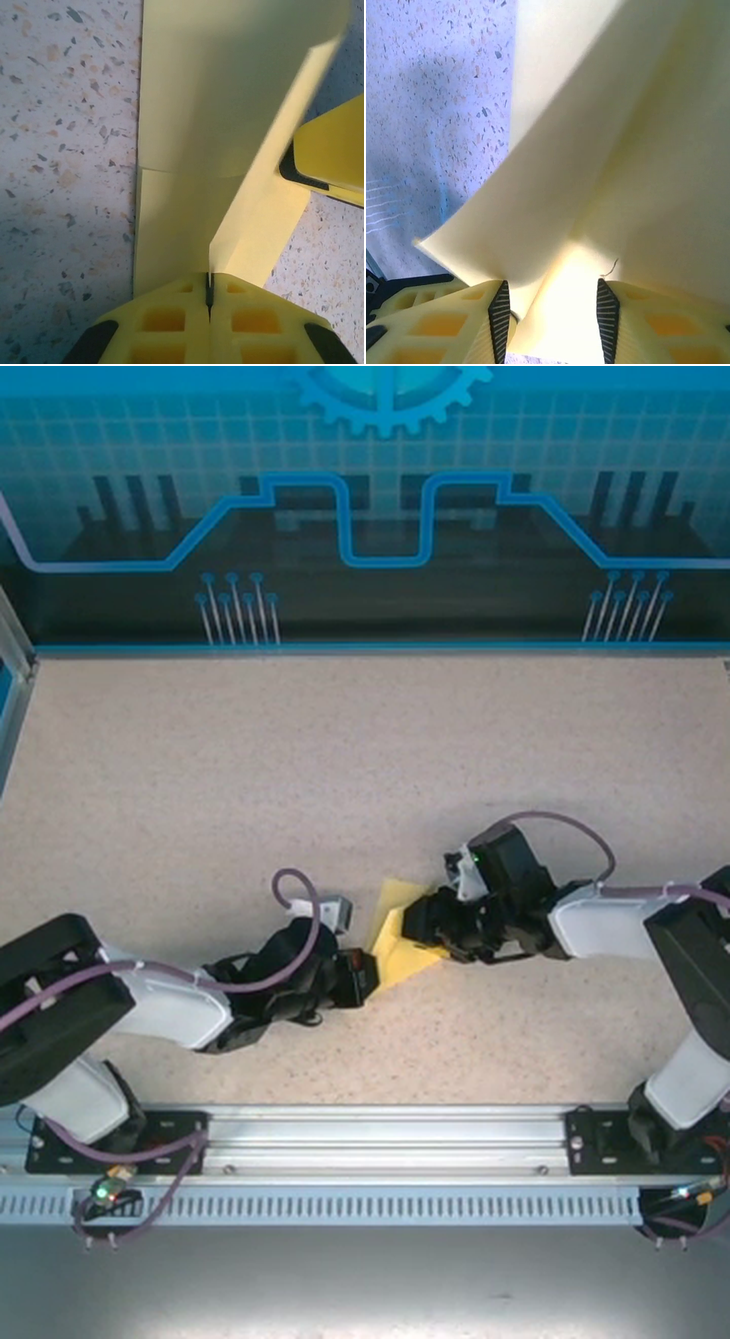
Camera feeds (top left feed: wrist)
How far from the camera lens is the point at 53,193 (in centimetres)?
8.2

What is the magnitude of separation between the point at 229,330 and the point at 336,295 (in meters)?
0.12

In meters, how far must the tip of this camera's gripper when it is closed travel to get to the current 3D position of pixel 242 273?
0.03

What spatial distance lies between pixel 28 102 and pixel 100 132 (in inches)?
0.78

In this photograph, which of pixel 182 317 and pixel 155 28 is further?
pixel 155 28

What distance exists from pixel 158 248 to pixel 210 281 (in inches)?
0.86

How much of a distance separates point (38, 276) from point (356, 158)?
0.09 metres

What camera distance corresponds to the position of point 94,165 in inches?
3.49

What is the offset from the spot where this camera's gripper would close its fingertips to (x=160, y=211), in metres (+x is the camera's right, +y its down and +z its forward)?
(-0.016, -0.024, 0.005)

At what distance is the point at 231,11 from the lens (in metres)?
0.12

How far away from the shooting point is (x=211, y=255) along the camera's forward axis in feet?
0.35

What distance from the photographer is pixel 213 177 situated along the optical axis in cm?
11.0

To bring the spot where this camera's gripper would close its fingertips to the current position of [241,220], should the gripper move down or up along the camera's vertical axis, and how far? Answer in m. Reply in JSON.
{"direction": "up", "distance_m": 0.018}

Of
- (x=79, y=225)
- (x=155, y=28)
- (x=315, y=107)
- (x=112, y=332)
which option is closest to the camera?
(x=112, y=332)

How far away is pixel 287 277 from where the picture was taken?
0.13m

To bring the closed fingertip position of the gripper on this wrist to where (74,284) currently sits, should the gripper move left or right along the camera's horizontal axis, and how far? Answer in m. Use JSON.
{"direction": "left", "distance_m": 0.038}

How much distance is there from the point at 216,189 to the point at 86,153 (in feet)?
0.15

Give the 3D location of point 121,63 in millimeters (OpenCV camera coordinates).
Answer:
(-20, -39, 97)

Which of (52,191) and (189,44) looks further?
(189,44)

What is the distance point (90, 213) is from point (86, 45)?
0.167 ft

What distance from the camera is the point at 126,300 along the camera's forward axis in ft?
0.29

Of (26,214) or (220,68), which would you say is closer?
(26,214)

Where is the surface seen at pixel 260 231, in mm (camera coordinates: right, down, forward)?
(34, 21, 125)

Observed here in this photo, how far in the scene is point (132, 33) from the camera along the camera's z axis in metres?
0.10

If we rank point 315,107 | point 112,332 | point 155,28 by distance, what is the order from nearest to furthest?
1. point 112,332
2. point 155,28
3. point 315,107

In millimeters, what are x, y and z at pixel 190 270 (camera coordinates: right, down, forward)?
(3, 30, 101)

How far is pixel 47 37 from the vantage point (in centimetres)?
8.6
